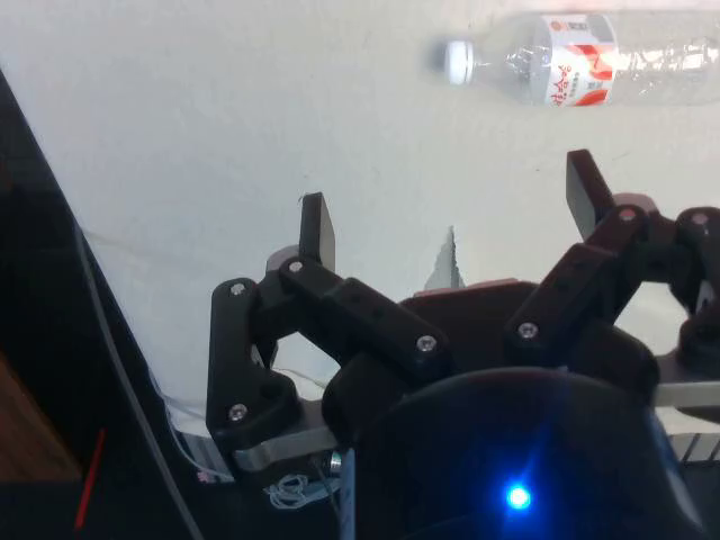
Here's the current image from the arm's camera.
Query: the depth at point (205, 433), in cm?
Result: Maybe 96.3 centimeters.
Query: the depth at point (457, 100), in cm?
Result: Maybe 59.3 centimeters.
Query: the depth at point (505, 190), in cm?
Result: Maybe 66.4 centimeters.
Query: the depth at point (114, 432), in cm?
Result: Maybe 118.9 centimeters.
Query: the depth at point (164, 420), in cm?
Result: Maybe 110.3 centimeters.
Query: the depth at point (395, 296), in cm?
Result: Maybe 76.9 centimeters.
